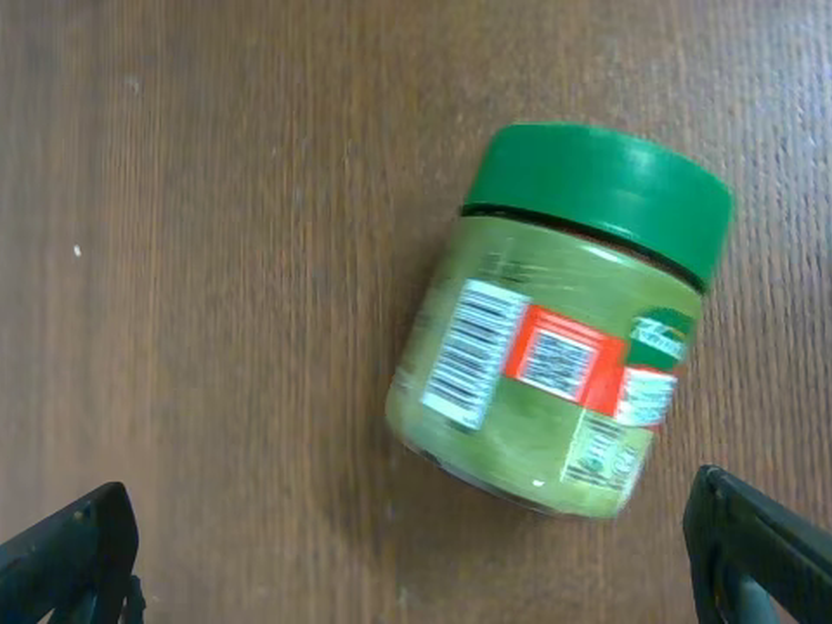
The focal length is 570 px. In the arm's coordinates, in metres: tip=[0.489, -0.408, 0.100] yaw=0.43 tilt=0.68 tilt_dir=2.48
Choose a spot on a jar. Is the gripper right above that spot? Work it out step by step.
Jar: at (546, 349)
Spot straight below the gripper: (448, 481)
Gap right in the image ~ 0.024 m
Gap up in the image ~ 0.030 m
Image right, in the arm's axes = (cos(yaw), sin(yaw)) = (cos(0.43), sin(0.43)) = (0.909, 0.417)
Image up, in the arm's axes = (-sin(yaw), cos(yaw)) = (-0.417, 0.909)
Move = gap right * image right + gap up * image up = 0.024 * (0.909, 0.417) + 0.030 * (-0.417, 0.909) = (0.009, 0.037) m
Goal = tip + move = (0.489, -0.408) + (0.009, 0.037) = (0.498, -0.371) m
Length of the move = sqrt(0.009**2 + 0.037**2) = 0.038 m
Lined up (within 0.02 m)? 0.038 >= 0.02, so no
